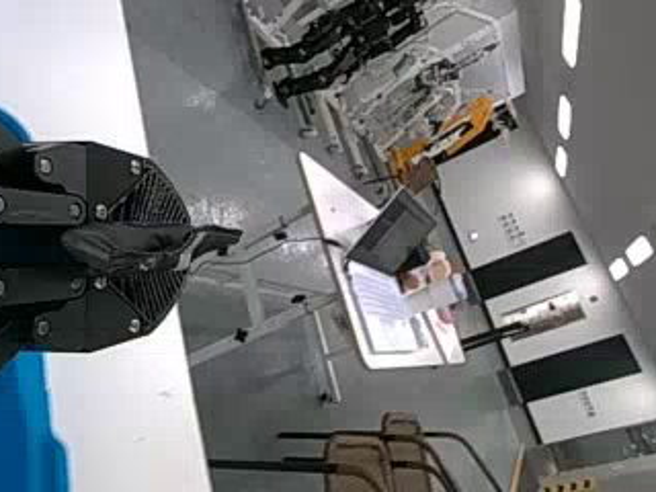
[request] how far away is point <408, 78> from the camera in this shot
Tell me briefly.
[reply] Somewhere near 4.88 meters.
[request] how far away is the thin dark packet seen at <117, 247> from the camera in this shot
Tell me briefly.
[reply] Somewhere near 0.14 meters.
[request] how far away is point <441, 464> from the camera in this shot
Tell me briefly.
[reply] Somewhere near 1.42 meters.
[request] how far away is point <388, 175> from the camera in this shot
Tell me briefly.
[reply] Somewhere near 5.71 meters.
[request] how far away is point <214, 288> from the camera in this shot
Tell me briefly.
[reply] Somewhere near 1.78 meters.
